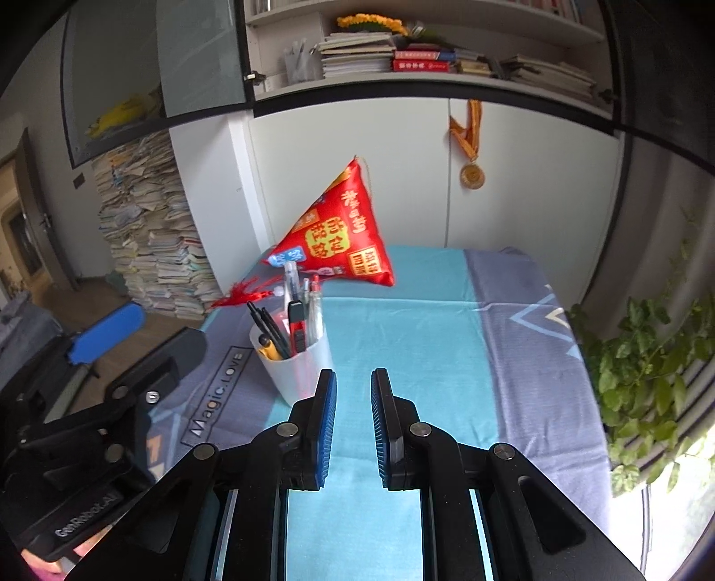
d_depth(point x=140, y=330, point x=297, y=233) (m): 0.801
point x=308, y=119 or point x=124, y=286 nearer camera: point x=308, y=119
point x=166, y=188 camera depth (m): 0.778
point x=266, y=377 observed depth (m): 0.324
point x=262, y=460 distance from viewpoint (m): 0.062
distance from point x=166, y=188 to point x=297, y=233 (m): 0.785
